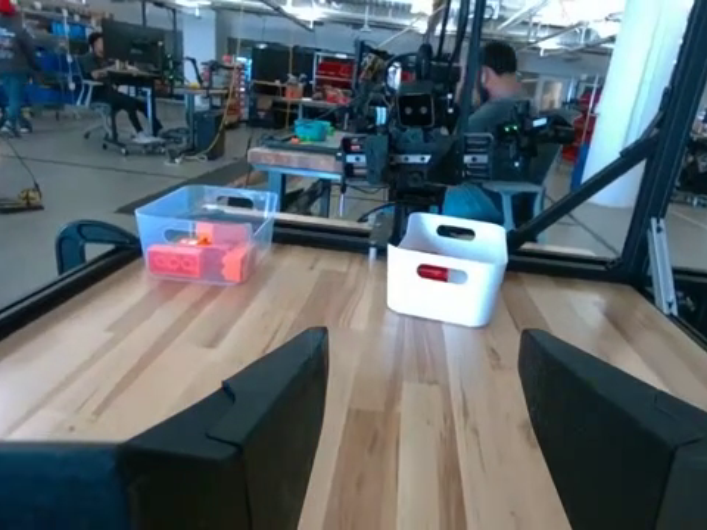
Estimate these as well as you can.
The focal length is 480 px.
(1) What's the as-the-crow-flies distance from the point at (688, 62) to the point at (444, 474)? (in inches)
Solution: 26.0 in
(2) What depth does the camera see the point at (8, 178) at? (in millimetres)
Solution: 3662 mm
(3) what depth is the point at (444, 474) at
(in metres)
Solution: 0.332 m
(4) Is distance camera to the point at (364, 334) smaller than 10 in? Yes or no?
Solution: no
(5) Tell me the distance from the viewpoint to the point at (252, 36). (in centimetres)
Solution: 409.7 cm
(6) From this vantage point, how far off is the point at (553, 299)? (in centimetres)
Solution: 65.7 cm
